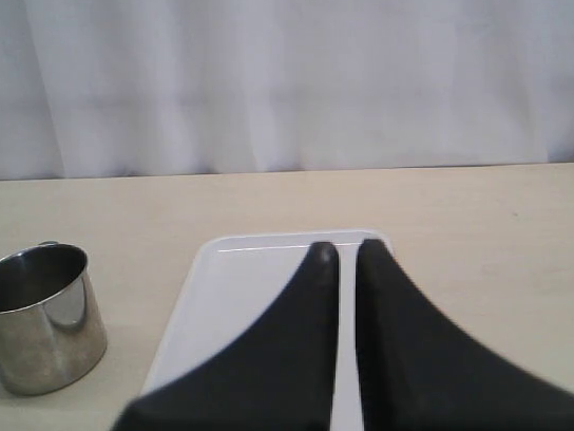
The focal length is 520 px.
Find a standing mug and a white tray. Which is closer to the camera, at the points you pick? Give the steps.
Standing mug: pixel (45, 319), depth: about 36.5 cm
White tray: pixel (219, 308), depth: about 46.9 cm
Comparison: 36.5 < 46.9
Closer to the camera: standing mug
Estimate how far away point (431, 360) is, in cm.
6.8
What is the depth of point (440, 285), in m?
0.493
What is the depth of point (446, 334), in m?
0.076
